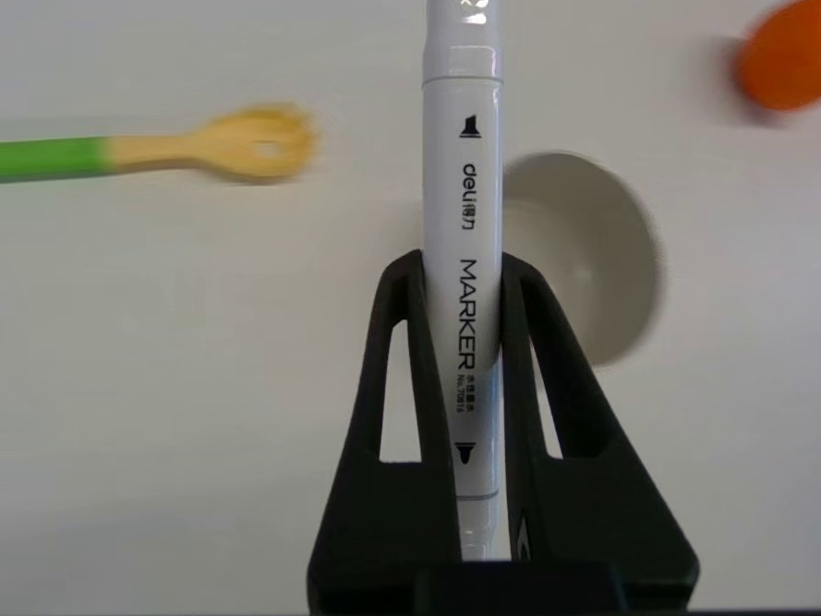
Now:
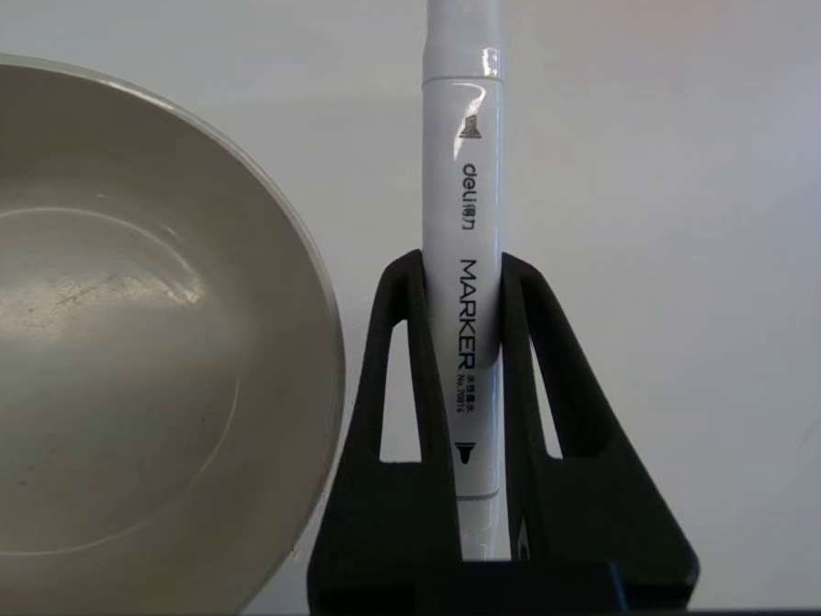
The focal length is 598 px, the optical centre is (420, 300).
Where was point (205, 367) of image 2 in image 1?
[573, 285]
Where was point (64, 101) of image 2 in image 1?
[572, 167]
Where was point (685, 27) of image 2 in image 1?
[794, 152]
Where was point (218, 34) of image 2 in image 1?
[570, 143]
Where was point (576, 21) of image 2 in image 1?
[732, 146]
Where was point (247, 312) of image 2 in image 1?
[595, 262]
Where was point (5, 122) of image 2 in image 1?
[544, 173]
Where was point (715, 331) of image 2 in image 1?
[809, 324]
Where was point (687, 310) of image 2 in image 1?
[792, 309]
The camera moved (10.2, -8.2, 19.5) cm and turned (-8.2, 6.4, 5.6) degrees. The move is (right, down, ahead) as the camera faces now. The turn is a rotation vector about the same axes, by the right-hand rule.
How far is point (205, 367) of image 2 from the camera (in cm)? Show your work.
Match in image 1: (573, 285)
Lens distortion: small
Without the rotation = (573, 285) rotated by (8.2, -6.4, -5.6) degrees = (499, 188)
Shift in x = 499 - 205 = 294 px
Pixels from centre = 499 - 420 = 79 px
Depth = (focal length · move right - pixels from centre · move ahead) / shift = (598 · 10.2 - 79 · 19.5) / 294 = (6099.6 - 1540.5) / 294 = 4559.1 / 294 = 15.5 cm
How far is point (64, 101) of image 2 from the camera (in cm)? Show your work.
Match in image 1: (572, 167)
Lens distortion: small
Without the rotation = (572, 167) rotated by (8.2, -6.4, -5.6) degrees = (490, 66)
Shift in x = 490 - 64 = 426 px
Pixels from centre = 490 - 420 = 70 px
Depth = (focal length · move right - pixels from centre · move ahead) / shift = (598 · 10.2 - 70 · 19.5) / 426 = (6099.6 - 1365) / 426 = 4734.6 / 426 = 11.1 cm
